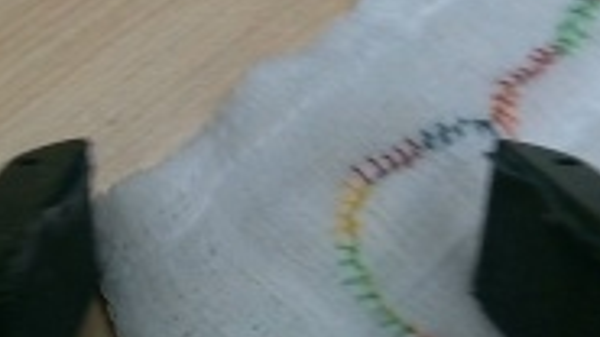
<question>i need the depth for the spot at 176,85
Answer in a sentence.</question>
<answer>The spot at 176,85 sits about 12.1 centimeters away.</answer>
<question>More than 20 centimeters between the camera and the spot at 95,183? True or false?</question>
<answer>false</answer>
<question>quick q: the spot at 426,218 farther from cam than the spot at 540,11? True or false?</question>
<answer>false</answer>
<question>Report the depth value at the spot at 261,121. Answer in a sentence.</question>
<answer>I'd estimate 11.2 centimeters.</answer>
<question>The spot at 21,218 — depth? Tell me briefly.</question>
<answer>Around 7.4 centimeters.</answer>
